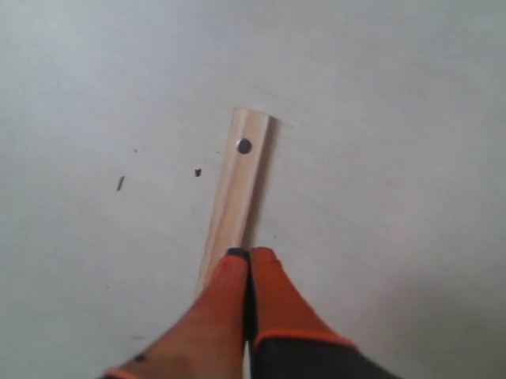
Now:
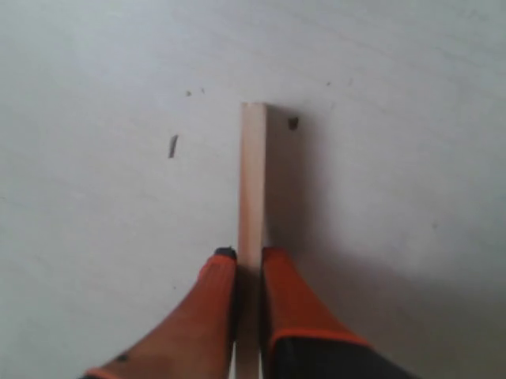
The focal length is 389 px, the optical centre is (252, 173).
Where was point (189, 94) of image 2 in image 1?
[136, 151]
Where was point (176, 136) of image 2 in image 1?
[123, 176]
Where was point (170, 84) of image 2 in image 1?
[125, 144]
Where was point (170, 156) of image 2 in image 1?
[118, 189]
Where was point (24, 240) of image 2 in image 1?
out of view
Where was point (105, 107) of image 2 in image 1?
[80, 155]
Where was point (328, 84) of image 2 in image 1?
[215, 152]
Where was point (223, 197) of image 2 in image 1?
[149, 216]
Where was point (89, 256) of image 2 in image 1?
[46, 259]
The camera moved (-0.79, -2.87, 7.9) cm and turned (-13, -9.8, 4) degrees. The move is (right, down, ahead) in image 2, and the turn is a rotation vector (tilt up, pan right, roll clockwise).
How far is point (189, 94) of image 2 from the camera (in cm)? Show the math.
Same point in image 1: (136, 151)
Lens distortion: small
Corrected for the turn = (136, 151) rotated by (13, 9.8, -4) degrees = (199, 68)
Shift in y = 68 - 94 = -26 px
Pixels from centre = 68 - 173 = -105 px
Depth = (focal length * move down - pixels from centre * move ahead) / shift = (389 * (-2.87) - (-105) * 7.9) / (-26) = (-1116.43 - (-829.5)) / (-26) = -286.93 / (-26) = 11.0 cm
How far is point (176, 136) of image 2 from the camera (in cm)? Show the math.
Same point in image 1: (123, 176)
Lens distortion: small
Corrected for the turn = (123, 176) rotated by (13, 9.8, -4) degrees = (189, 95)
Shift in y = 95 - 136 = -41 px
Pixels from centre = 95 - 173 = -78 px
Depth = (focal length * move down - pixels from centre * move ahead) / shift = (389 * (-2.87) - (-78) * 7.9) / (-41) = (-1116.43 - (-616.2)) / (-41) = -500.23 / (-41) = 12.2 cm
